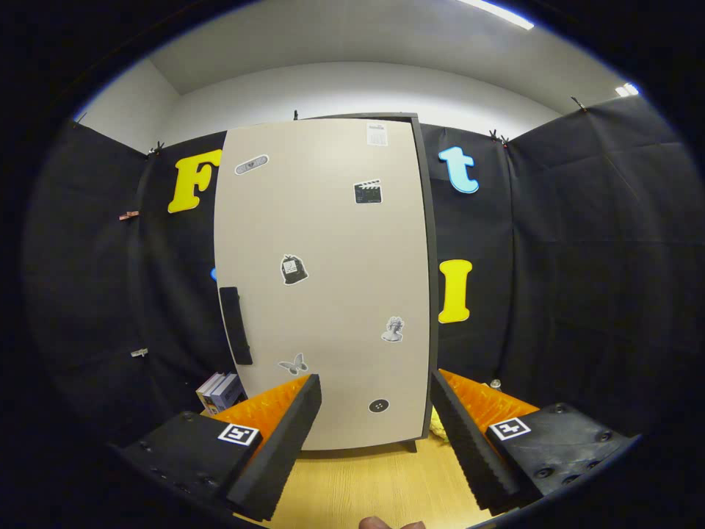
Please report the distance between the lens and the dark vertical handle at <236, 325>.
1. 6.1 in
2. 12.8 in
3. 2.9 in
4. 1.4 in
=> 2. 12.8 in
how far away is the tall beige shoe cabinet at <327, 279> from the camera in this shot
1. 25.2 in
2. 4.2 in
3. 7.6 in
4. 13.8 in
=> 4. 13.8 in
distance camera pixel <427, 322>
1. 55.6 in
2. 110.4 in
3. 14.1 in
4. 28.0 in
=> 3. 14.1 in
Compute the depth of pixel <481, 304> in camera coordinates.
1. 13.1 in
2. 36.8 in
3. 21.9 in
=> 2. 36.8 in
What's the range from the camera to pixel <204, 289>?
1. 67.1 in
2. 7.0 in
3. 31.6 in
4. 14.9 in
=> 3. 31.6 in
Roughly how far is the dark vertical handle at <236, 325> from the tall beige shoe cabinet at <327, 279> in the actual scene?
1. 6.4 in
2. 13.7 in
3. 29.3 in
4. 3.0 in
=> 1. 6.4 in
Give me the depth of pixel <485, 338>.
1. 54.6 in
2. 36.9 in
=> 2. 36.9 in
